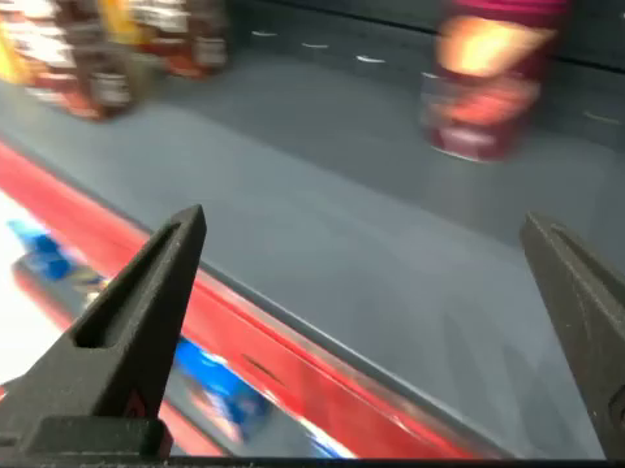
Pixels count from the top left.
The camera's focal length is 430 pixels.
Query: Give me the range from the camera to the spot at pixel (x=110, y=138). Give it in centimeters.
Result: 40.1 centimeters.
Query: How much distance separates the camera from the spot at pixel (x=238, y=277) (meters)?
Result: 0.269 meters.
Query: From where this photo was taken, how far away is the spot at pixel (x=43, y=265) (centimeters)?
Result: 78.8 centimeters.
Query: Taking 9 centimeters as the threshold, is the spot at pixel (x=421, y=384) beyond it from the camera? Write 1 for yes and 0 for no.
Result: 1
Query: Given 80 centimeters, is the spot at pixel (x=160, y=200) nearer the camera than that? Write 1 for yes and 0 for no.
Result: 1
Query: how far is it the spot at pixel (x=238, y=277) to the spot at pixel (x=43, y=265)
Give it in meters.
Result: 0.679 meters.
